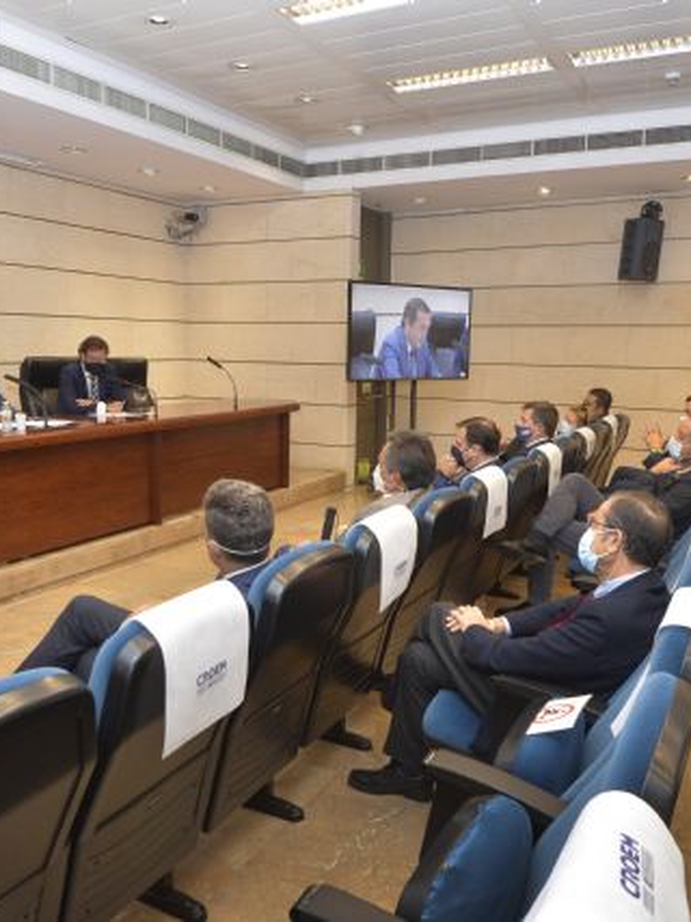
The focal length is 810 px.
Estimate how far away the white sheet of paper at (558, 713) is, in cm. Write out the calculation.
Endpoints: (525, 733), (591, 696)
Actual size: about 16.7 cm
Size in pixels = sqrt((591 - 525)^2 + (733 - 696)^2) = 76 px
Depth = focal length * actual size / size in pixels = 810 * 16.7 / 76 = 178.0 cm
